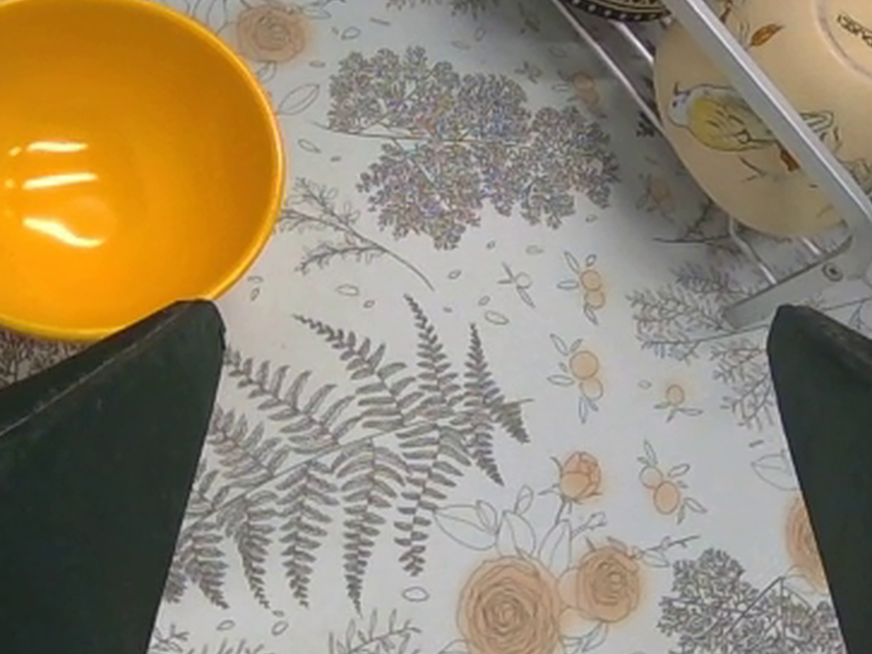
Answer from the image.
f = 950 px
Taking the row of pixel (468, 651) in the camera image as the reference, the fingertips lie above it.
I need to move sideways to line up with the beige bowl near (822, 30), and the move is 117 mm to the right.
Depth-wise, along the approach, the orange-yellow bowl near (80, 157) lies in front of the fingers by 128 mm.
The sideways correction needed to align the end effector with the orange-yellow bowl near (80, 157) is 138 mm to the left.
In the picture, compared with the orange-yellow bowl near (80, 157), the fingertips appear lower.
